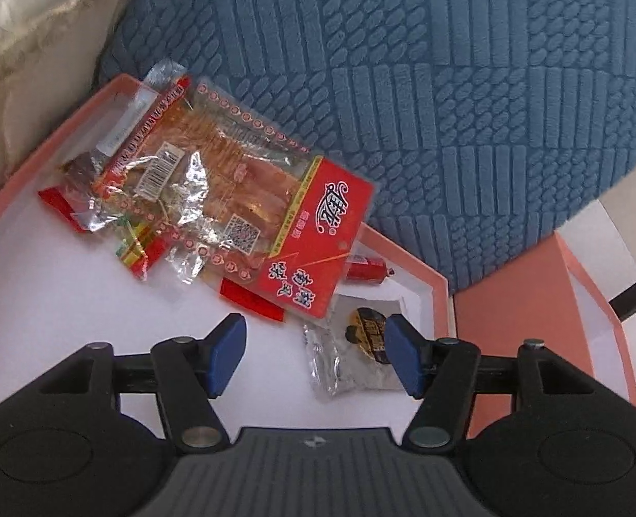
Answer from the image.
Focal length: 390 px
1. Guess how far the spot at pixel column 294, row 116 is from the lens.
0.254 m
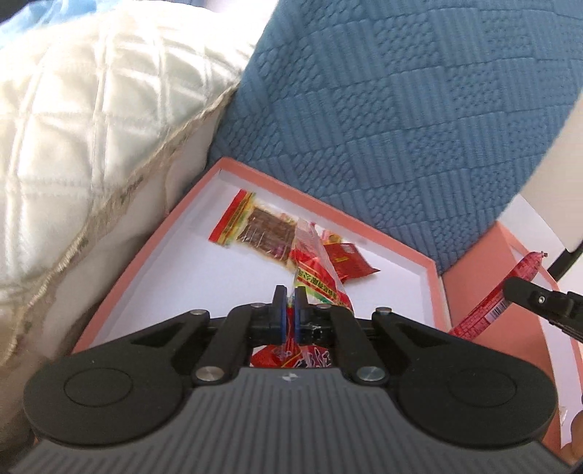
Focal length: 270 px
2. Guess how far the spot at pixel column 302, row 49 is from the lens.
0.226 m
